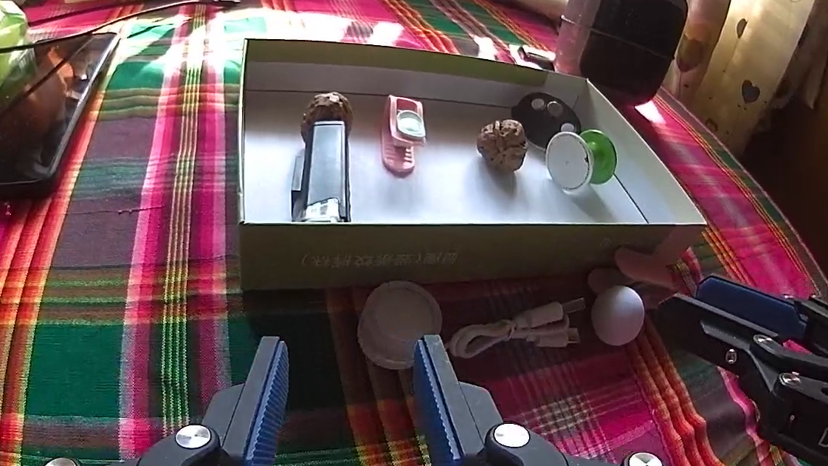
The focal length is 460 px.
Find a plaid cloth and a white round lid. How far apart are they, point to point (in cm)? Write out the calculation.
Plaid cloth: pixel (55, 323), depth ≈ 14.1 cm
White round lid: pixel (398, 323), depth ≈ 14.9 cm
Offset in the image plane ≈ 12.5 cm
Depth offset = 14.9 - 14.1 = 0.8 cm
Distance = √(offset in the image plane² + depth offset²) = √(12.5² + 0.8²) = 12.5 cm
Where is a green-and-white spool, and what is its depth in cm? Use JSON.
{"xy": [579, 160], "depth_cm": 22.6}
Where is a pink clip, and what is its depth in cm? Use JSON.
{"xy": [404, 134], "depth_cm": 21.4}
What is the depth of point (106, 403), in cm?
12.7
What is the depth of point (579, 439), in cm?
14.4
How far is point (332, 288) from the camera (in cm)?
17.3
